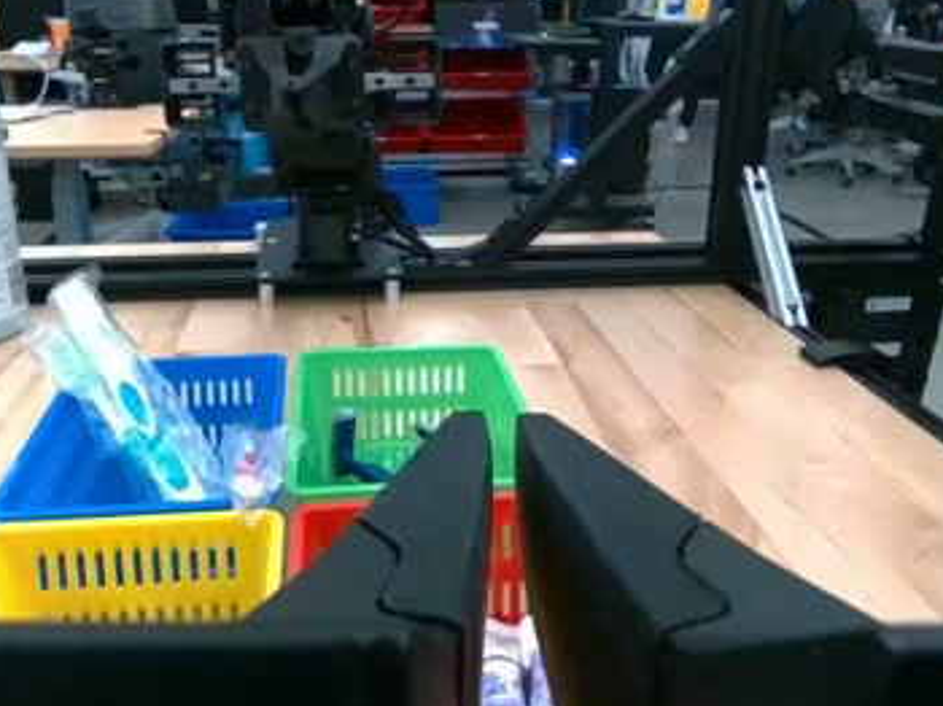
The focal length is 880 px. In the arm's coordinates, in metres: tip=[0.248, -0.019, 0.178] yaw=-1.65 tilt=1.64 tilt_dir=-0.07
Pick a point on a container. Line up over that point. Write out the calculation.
Container: at (157, 567)
Spot straight below the gripper: below the picture
Offset right in the picture ~ -0.112 m
Offset up in the picture ~ 0.192 m
Picture right, in the arm's axes = (cos(yaw), sin(yaw)) = (cos(-1.65), sin(-1.65)) = (-0.079, -0.997)
Picture up, in the arm's axes = (-sin(yaw), cos(yaw)) = (0.997, -0.079)
Move = offset right * picture right + offset up * picture up = -0.112 * (-0.079, -0.997) + 0.192 * (0.997, -0.079) = (0.200, 0.096) m
Goal = tip + move = (0.248, -0.019) + (0.200, 0.096) = (0.448, 0.077) m
Length of the move = sqrt(0.200**2 + 0.096**2) = 0.222 m
Lined up before the move (within 0.02 m)? 0.222 >= 0.02, so no
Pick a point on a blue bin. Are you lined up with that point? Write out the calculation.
Blue bin: at (68, 483)
Spot straight below the gripper: below the picture
Offset right in the picture ~ -0.169 m
Offset up in the picture ~ 0.250 m
Picture right, in the arm's axes = (cos(yaw), sin(yaw)) = (cos(-1.65), sin(-1.65)) = (-0.079, -0.997)
Picture up, in the arm's axes = (-sin(yaw), cos(yaw)) = (0.997, -0.079)
Move = offset right * picture right + offset up * picture up = -0.169 * (-0.079, -0.997) + 0.250 * (0.997, -0.079) = (0.263, 0.149) m
Goal = tip + move = (0.248, -0.019) + (0.263, 0.149) = (0.511, 0.130) m
Length of the move = sqrt(0.263**2 + 0.149**2) = 0.302 m
Lined up (within 0.02 m)? 0.302 >= 0.02, so no
